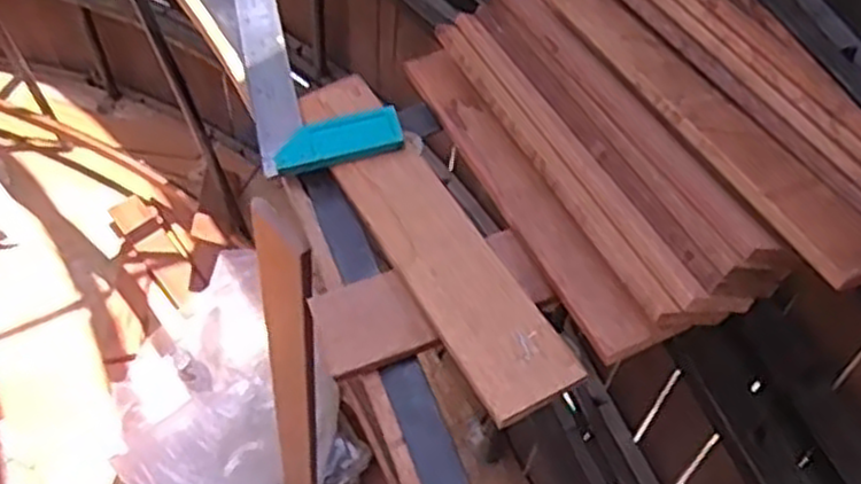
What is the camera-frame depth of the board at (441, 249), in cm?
61.8
